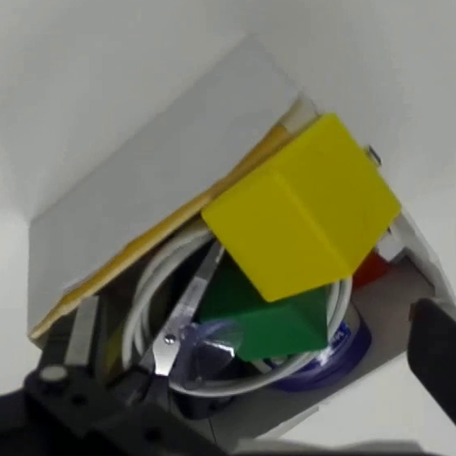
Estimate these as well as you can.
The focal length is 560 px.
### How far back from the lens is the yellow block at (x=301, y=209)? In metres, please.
About 0.201 m

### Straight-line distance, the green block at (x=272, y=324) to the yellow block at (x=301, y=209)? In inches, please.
About 3.6 in

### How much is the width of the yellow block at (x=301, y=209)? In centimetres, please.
About 6.8 cm

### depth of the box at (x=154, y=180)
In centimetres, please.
About 28.0 cm

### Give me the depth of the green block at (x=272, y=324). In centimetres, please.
About 27.6 cm

